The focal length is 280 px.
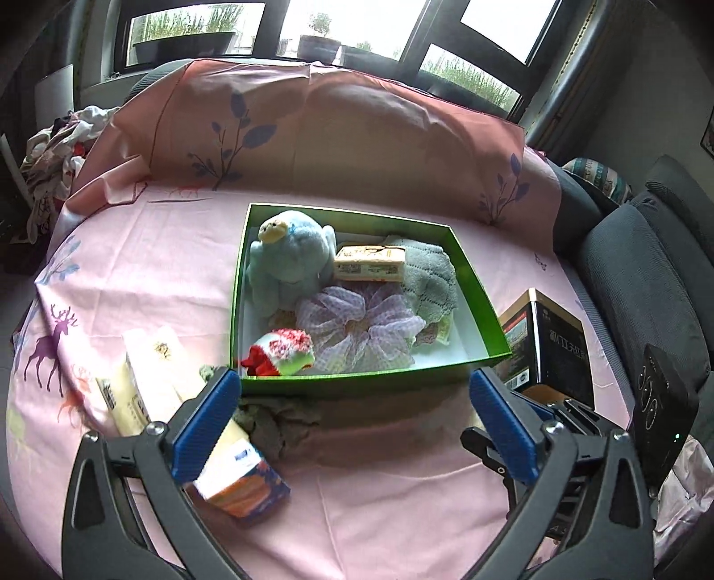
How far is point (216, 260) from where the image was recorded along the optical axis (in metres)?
0.30

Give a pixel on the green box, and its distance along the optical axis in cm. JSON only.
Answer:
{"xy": [371, 384], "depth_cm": 22.1}

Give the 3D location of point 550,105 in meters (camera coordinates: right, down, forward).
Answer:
(0.856, -0.828, 0.768)

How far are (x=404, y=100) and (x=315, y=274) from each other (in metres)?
0.43

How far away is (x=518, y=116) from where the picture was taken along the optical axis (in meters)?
1.03

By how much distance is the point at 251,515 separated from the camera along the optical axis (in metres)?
0.14

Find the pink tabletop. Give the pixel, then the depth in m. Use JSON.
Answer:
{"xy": [379, 504], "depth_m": 0.190}

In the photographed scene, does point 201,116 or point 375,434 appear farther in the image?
point 201,116

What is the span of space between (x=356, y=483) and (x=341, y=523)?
41 millimetres

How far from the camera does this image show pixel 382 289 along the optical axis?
0.872 ft

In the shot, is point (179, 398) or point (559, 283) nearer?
point (179, 398)

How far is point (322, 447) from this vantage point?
0.21m

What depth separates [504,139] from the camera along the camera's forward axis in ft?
1.59

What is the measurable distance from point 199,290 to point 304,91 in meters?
0.37

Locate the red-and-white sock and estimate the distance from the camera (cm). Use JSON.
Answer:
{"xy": [279, 350], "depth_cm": 19.4}

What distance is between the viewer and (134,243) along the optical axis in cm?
26.7

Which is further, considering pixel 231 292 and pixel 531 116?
pixel 531 116

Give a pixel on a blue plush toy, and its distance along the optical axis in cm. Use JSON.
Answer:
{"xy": [290, 259], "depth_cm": 23.8}

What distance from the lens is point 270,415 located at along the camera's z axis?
0.19 meters

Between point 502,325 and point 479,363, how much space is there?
4.99 inches

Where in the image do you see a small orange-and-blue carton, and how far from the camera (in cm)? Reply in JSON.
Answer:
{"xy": [243, 484], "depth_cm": 12.8}

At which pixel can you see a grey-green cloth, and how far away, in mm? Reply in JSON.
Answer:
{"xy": [431, 279], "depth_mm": 312}

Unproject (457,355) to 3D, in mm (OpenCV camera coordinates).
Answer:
(124, 79, 319)
